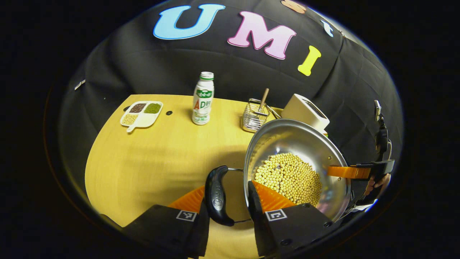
Before I do anything, I need to know how wide the drink bottle at pixel (202, 99) is. Tell me briefly. Answer: My estimate is 60mm.
From this vantage point, how far off is the divided white dish at pixel (141, 112)? Tell me briefly. Answer: Somewhere near 355mm.
What's the distance from my viewpoint to the pot at pixel (298, 162)? Tell me briefly. Answer: Roughly 223mm.
I'd like to know the distance between the pot at pixel (298, 162) and the divided white dish at pixel (141, 112). Tell me briefly. Answer: Looks like 558mm.
